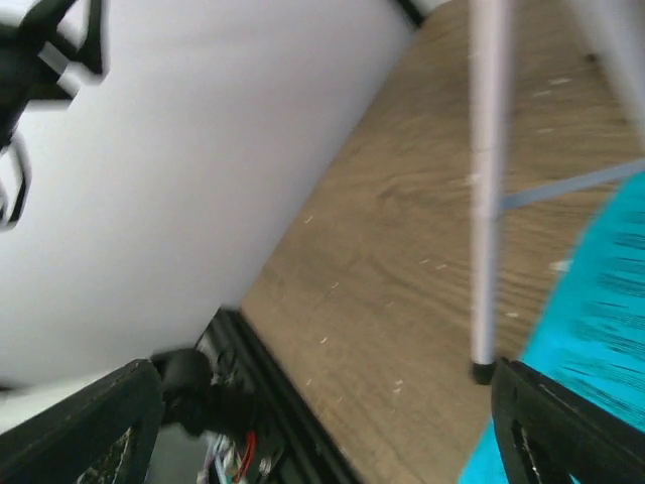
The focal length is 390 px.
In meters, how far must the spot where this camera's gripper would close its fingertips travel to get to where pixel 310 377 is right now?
0.418

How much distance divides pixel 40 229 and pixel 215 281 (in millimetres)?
306

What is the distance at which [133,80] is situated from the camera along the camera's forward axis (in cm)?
64.3

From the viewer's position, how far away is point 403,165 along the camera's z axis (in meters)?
0.580

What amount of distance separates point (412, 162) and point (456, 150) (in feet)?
0.236

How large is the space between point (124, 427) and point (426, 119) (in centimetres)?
59.7

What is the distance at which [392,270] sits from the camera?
0.481 meters

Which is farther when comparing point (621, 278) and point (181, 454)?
point (181, 454)

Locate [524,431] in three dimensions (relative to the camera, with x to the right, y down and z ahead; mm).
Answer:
(42, 39, 80)

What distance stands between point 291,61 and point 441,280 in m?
0.544

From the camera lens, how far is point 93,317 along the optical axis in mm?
704

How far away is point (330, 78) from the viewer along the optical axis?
792 mm

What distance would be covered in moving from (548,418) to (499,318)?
0.993 feet

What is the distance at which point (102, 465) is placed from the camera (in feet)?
0.256

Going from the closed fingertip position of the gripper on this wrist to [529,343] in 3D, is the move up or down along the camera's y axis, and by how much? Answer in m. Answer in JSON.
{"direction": "down", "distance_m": 0.046}

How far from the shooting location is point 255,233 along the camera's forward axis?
80.1 cm

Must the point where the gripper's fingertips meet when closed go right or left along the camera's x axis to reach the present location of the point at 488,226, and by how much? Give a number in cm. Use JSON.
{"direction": "right", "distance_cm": 10.2}

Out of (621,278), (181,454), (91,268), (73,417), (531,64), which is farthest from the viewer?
(91,268)

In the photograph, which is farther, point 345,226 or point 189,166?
point 189,166

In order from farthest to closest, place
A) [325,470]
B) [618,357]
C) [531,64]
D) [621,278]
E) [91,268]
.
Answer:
1. [91,268]
2. [531,64]
3. [325,470]
4. [621,278]
5. [618,357]

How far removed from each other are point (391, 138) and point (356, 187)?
0.098 m

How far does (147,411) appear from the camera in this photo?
0.088 m

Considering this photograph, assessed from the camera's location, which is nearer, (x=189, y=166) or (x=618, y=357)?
(x=618, y=357)

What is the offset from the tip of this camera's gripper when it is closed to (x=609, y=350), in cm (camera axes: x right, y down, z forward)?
(20.1, 4.2, 17.8)

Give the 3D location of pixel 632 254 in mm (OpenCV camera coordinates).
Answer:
(234, 9, 292)

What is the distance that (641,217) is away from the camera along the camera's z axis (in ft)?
0.980

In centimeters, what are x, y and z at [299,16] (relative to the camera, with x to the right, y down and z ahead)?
(-3.9, -42.6, 73.7)
